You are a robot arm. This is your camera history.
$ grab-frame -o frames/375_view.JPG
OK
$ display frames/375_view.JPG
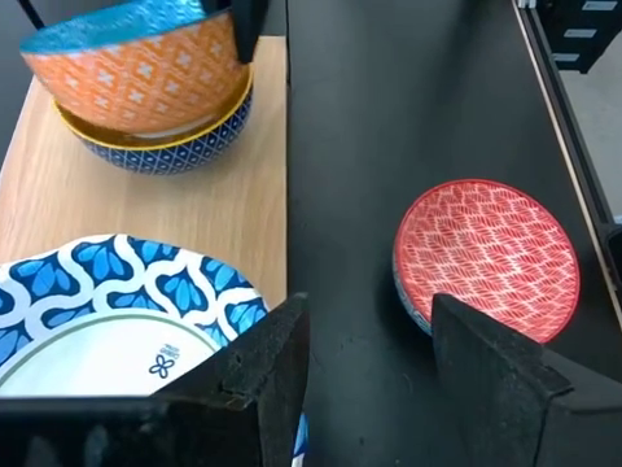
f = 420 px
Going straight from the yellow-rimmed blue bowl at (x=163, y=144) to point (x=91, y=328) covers 108 millimetres.
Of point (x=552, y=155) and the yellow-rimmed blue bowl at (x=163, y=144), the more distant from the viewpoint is point (x=552, y=155).
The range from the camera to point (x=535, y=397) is 58 millimetres.
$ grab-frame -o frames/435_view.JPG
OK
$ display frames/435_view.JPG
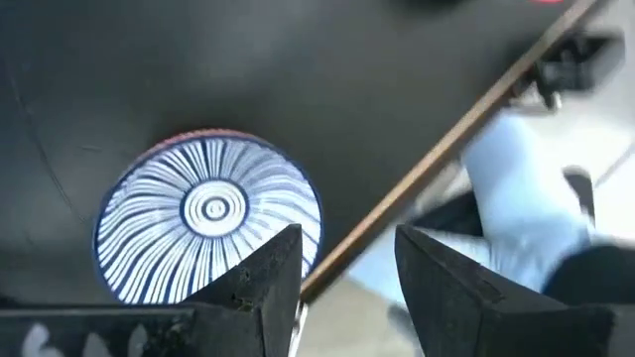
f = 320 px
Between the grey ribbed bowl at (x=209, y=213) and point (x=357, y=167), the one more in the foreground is the grey ribbed bowl at (x=209, y=213).
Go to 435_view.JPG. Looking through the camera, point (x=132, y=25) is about 175 millimetres away.
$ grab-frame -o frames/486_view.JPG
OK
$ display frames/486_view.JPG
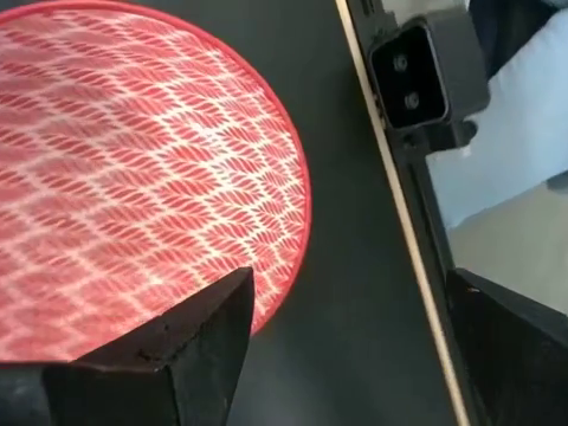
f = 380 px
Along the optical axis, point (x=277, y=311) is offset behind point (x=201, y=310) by 117 millimetres.
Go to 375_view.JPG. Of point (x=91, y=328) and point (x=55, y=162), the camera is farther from point (x=55, y=162).
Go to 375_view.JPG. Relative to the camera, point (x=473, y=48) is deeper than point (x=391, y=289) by 110 millimetres.
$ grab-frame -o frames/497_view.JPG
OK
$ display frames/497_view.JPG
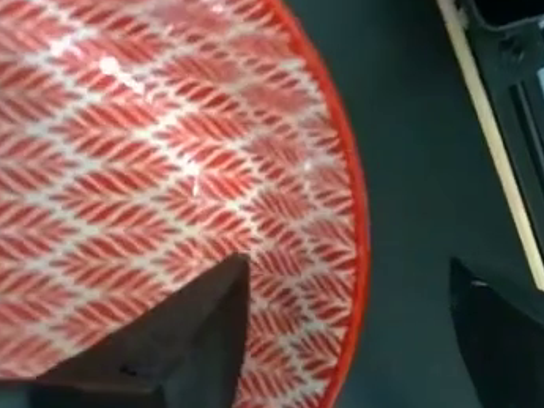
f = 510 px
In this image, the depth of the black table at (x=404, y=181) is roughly 150 millimetres.
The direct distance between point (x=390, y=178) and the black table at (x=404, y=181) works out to 5 millimetres.
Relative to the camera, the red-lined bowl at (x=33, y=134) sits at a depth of 114 millimetres.
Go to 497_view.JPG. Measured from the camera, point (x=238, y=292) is 92 millimetres away.
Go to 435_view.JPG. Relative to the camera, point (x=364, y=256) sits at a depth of 298 millimetres.
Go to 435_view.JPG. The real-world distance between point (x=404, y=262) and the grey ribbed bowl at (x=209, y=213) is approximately 164 millimetres.
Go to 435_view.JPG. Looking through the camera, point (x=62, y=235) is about 202 millimetres away.
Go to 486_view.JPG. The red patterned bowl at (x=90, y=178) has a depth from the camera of 161 millimetres.
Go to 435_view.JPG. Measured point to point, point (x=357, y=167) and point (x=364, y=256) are 90 millimetres apart.
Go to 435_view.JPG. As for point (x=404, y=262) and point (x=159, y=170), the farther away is point (x=159, y=170).
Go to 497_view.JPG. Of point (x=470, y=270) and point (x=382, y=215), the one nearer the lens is point (x=470, y=270).
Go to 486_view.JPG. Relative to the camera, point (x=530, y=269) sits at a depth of 1242 millimetres.
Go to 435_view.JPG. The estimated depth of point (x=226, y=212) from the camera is 226 millimetres.
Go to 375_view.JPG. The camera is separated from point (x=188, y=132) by 250 millimetres.
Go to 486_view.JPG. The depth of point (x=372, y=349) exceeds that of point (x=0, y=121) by 80 millimetres.
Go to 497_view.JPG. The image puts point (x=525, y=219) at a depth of 164 millimetres.
